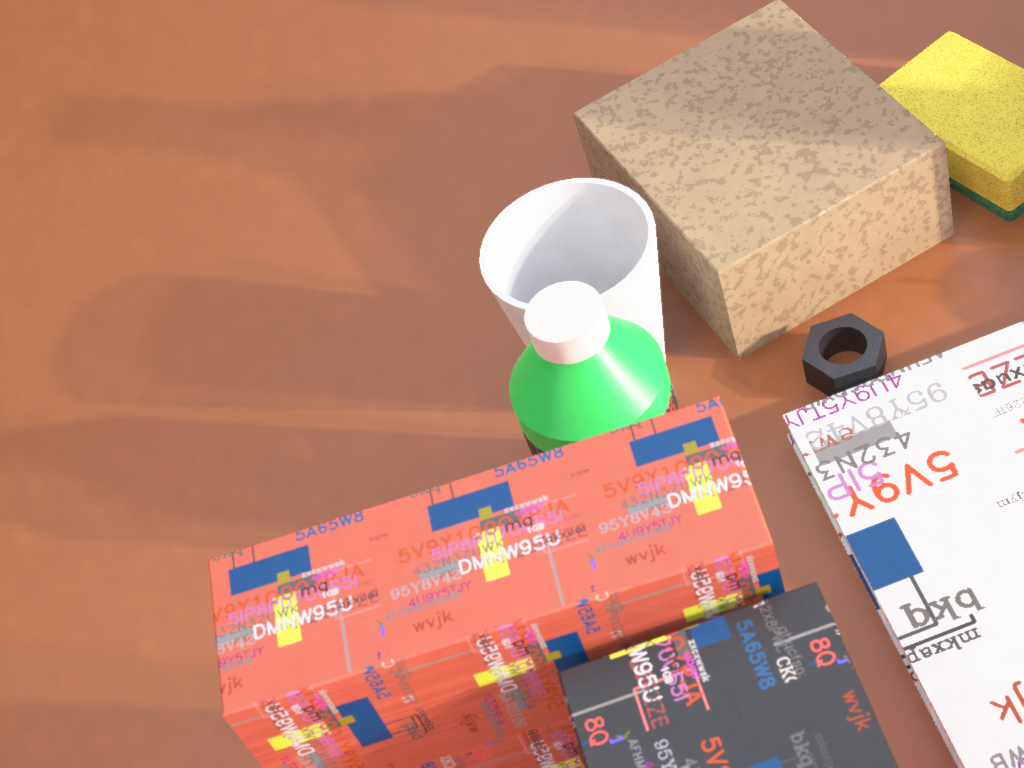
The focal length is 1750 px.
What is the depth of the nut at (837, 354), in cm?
74.1
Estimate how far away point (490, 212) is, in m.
0.886
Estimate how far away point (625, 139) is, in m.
0.807
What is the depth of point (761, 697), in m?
0.463
